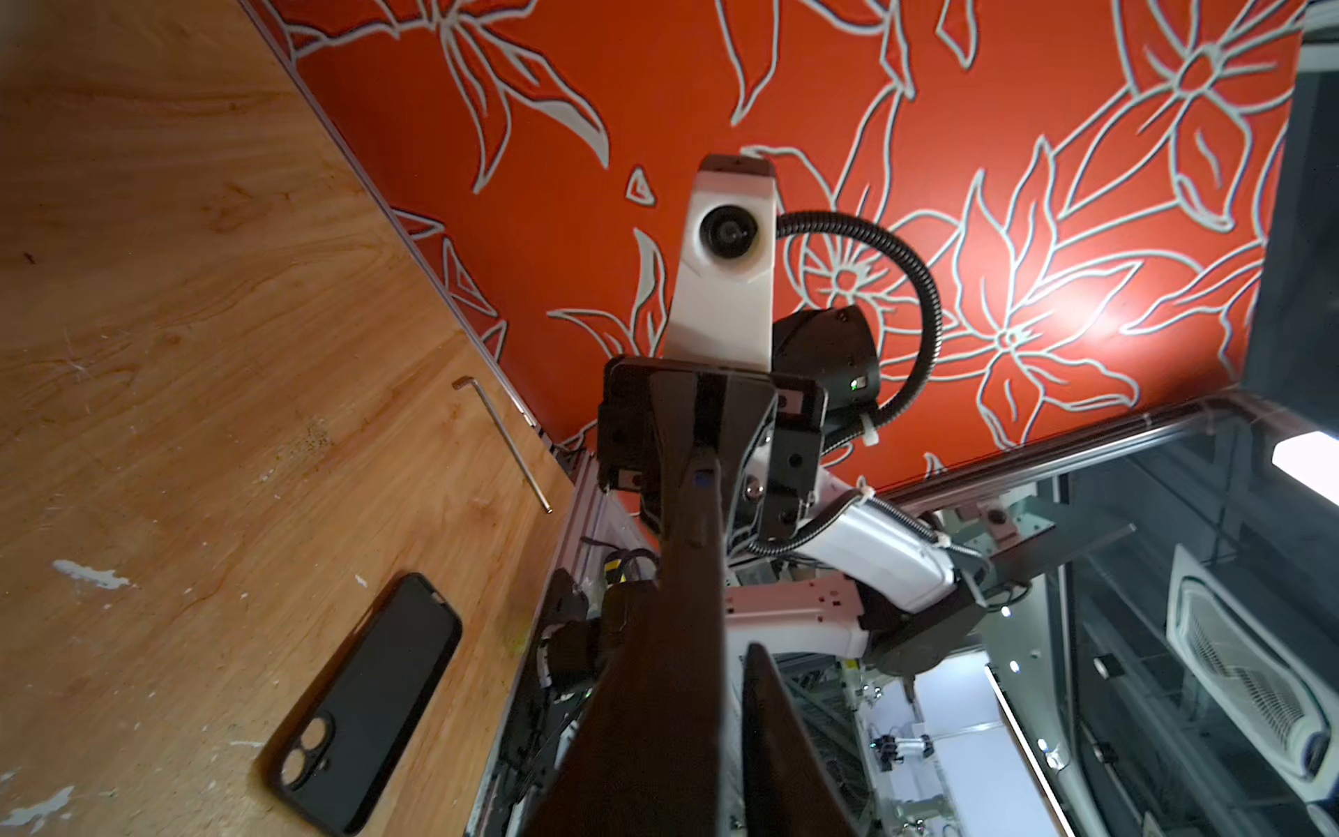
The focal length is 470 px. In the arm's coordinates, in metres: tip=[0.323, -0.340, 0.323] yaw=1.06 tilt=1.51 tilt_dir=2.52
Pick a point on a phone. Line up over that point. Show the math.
Phone: pixel (337, 754)
Going straight down, the gripper lands: left of the image
Gap right in the image ≈ 0.118 m
Gap up in the image ≈ 0.086 m
Image right, in the arm's axes = (cos(yaw), sin(yaw)) = (cos(1.06), sin(1.06)) = (0.489, 0.872)
Image up, in the arm's axes = (-sin(yaw), cos(yaw)) = (-0.872, 0.489)
Move = gap right × image right + gap up × image up = 0.118 × (0.489, 0.872) + 0.086 × (-0.872, 0.489) = (-0.017, 0.145) m
New position = tip + move = (0.323, -0.340) + (-0.017, 0.145) = (0.306, -0.195) m
Distance to move = √((-0.017)² + 0.145²) = 0.146 m
Already lined up (within 0.02 m)? 0.146 ≥ 0.02, so no
